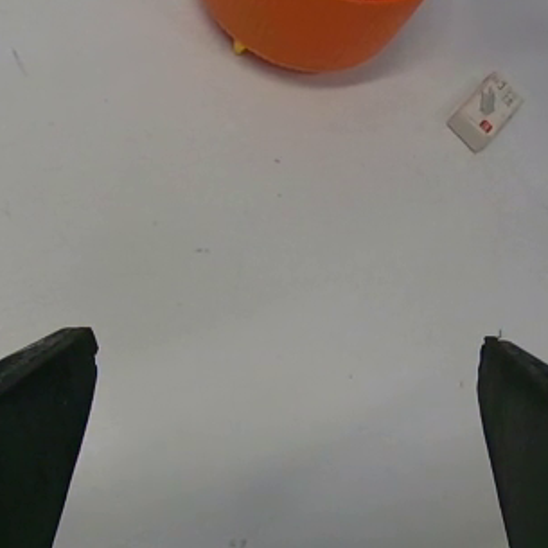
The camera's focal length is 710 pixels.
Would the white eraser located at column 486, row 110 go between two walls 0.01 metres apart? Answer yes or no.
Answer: No
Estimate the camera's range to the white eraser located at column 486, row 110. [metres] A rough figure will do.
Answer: It's roughly 0.48 metres from the lens.
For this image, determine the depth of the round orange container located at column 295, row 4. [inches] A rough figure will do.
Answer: Roughly 15 inches from the viewpoint.
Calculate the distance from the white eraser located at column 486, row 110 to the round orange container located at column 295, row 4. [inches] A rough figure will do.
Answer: The distance is about 7 inches.
